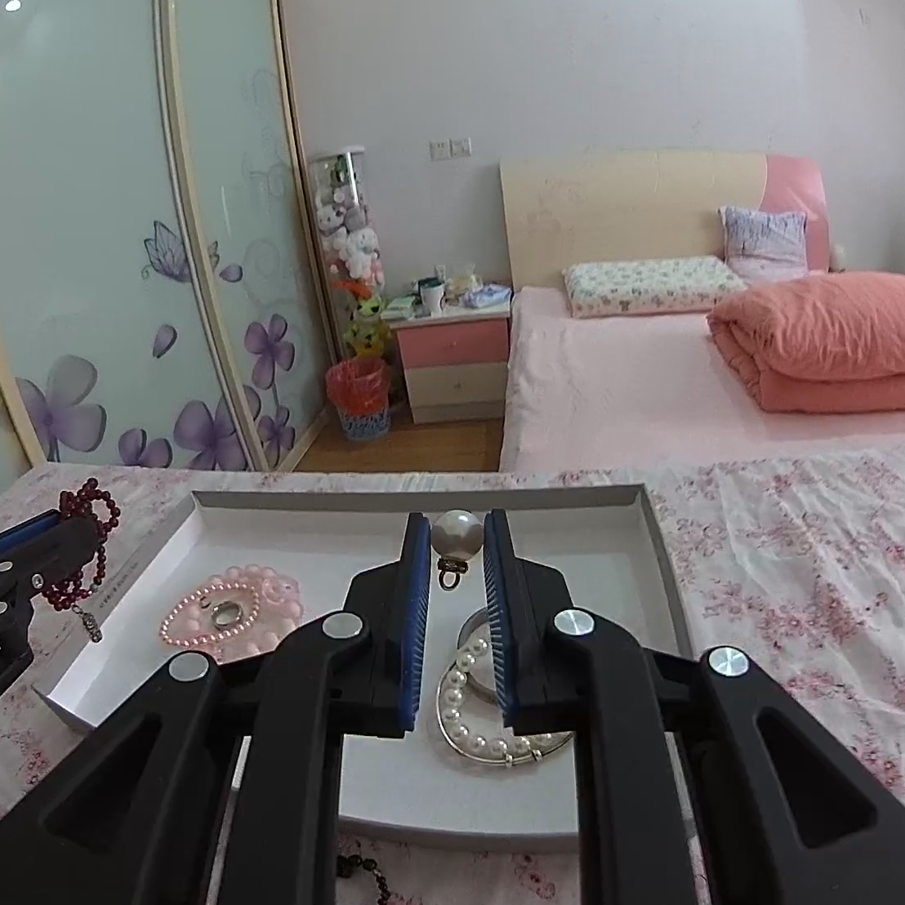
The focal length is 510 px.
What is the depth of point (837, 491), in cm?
28.7
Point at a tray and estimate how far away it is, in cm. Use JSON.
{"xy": [401, 790], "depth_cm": 16.5}
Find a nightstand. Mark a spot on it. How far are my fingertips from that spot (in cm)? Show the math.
Where the fingertips would meet: pixel (461, 539), depth ~ 12.9 cm
Nightstand: pixel (456, 354), depth ~ 196.9 cm
Ahead = object depth - fingertip depth = 196.9 - 12.9 = 184.0 cm
Right of the fingertips ~ -0.6 cm
Down from the fingertips ~ -21.5 cm
Total distance = sqrt(ahead**2 + right**2 + down**2) = sqrt(184.0**2 + (-0.6)**2 + (-21.5)**2) = 185.3 cm
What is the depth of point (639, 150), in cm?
181.4
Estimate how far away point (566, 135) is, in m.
1.877
